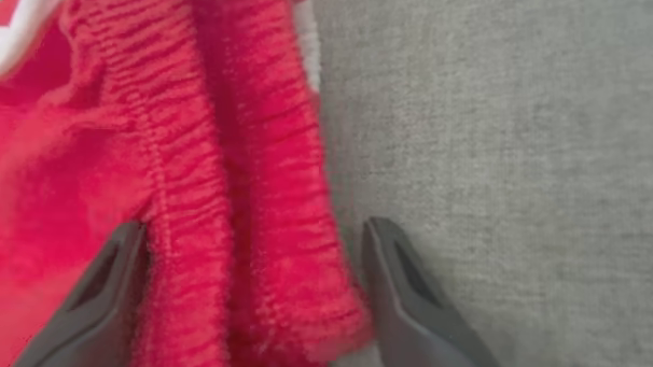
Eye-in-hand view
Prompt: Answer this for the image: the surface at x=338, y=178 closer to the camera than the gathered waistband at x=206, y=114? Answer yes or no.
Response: No.

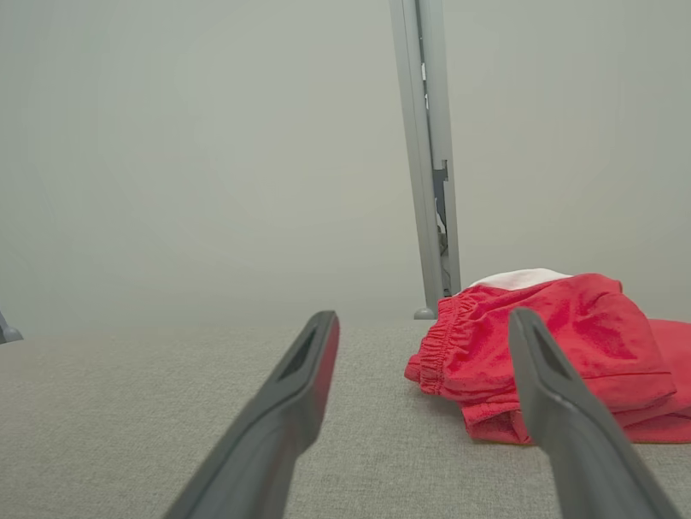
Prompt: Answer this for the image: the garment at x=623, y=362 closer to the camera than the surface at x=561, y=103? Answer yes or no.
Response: Yes.

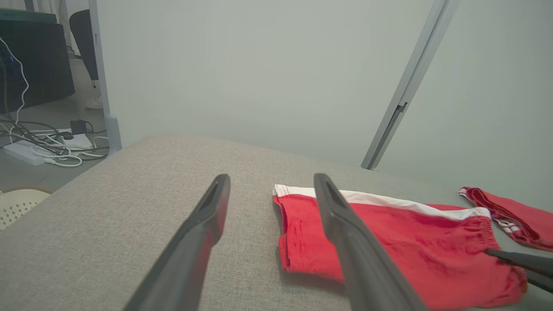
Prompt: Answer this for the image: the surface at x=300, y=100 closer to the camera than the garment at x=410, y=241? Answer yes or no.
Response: No.

